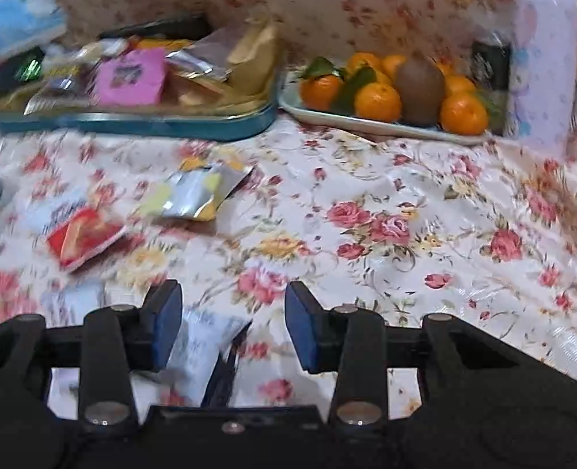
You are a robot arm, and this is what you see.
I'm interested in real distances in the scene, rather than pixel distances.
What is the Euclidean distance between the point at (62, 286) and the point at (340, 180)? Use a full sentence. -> The straight-line distance between the point at (62, 286) and the point at (340, 180) is 19.3 cm.
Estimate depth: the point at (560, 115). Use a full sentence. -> Measured from the camera, the point at (560, 115) is 30.3 cm away.
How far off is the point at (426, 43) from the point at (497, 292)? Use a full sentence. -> As the crow flies, the point at (497, 292) to the point at (426, 43) is 30.1 cm.
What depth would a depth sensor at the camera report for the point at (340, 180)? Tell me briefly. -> The point at (340, 180) sits 29.5 cm from the camera.
